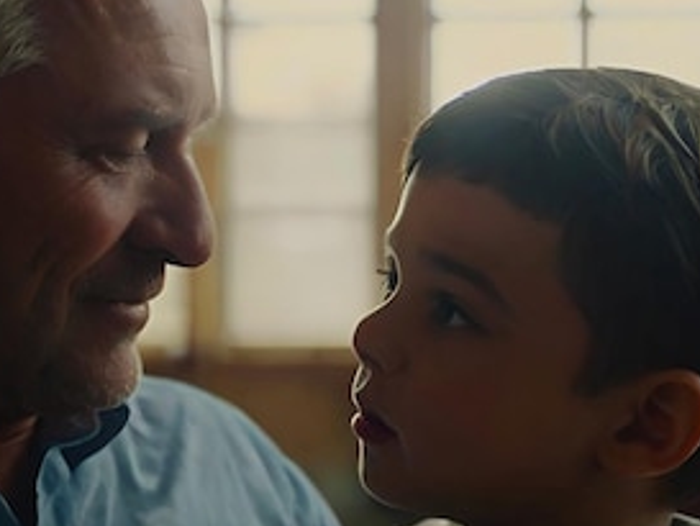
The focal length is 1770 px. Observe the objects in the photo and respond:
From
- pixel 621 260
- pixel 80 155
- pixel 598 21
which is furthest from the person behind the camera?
pixel 598 21

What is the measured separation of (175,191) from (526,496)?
37 centimetres

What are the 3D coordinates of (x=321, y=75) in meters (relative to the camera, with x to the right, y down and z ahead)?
(-0.08, -0.54, 5.08)

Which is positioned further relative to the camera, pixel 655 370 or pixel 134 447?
pixel 134 447

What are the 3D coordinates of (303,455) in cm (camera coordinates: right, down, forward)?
(-13, 54, 499)

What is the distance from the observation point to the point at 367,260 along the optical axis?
5.04 metres

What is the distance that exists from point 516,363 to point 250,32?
13.3 feet

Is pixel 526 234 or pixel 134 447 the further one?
pixel 134 447

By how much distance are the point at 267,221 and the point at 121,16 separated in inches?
149

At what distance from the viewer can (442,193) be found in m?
1.15

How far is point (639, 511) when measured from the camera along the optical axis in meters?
1.18

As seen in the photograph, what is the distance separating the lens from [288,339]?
5086mm

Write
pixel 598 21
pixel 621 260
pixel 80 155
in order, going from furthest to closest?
pixel 598 21
pixel 80 155
pixel 621 260

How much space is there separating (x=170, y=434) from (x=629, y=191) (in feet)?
1.74

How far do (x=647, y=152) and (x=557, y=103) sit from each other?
7 cm

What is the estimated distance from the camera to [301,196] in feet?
16.7

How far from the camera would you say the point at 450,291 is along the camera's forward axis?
3.71ft

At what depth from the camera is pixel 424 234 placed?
3.75 ft

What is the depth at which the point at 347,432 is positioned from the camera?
4.99 meters

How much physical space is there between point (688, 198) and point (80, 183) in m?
0.45

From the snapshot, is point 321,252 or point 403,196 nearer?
point 403,196

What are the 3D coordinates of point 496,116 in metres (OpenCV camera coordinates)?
(0.09, -0.09, 1.15)

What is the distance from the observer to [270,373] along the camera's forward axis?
5.04 meters
